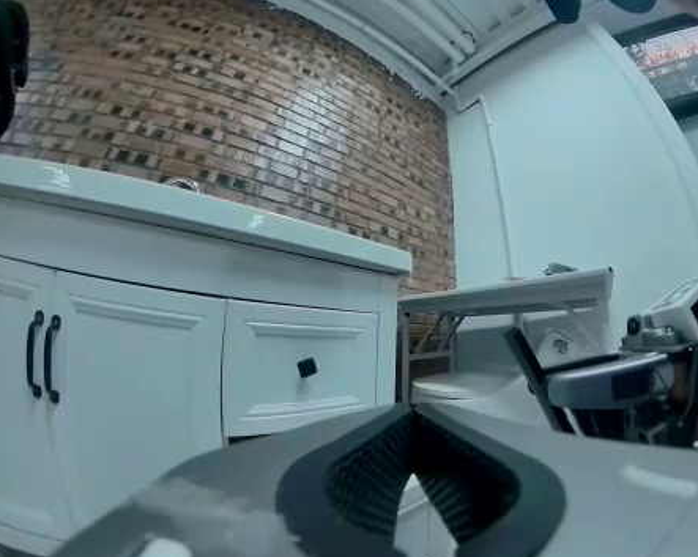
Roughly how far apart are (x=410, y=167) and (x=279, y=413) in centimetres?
124.1

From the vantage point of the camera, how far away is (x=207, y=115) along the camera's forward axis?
0.75 m

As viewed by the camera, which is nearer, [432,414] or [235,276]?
[432,414]

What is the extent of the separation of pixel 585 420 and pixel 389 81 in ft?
5.63

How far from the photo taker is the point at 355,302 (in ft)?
1.56

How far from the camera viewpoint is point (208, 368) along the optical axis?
342 mm

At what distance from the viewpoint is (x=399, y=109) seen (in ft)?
3.95

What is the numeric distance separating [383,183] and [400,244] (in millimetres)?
312

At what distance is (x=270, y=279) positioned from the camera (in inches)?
15.99

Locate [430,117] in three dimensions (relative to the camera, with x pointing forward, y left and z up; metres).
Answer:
(1.340, -0.502, 1.086)

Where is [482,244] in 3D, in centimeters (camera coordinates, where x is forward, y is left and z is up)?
(113.4, -70.9, 18.6)

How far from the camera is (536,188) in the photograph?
89.9 cm

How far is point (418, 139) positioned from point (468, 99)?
55.9 cm

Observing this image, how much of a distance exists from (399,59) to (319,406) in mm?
1952

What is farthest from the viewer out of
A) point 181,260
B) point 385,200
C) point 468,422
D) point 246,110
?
point 385,200

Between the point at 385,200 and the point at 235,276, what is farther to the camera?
the point at 385,200

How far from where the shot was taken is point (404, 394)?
0.90 metres

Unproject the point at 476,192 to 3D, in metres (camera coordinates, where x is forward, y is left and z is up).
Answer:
(1.186, -0.713, 0.502)

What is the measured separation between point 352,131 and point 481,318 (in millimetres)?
1098

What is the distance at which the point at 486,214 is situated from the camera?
112.9cm

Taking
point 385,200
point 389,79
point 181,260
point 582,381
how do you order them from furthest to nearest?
1. point 389,79
2. point 385,200
3. point 181,260
4. point 582,381

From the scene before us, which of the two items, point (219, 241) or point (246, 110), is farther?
point (246, 110)

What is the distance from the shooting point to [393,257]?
48.5 cm
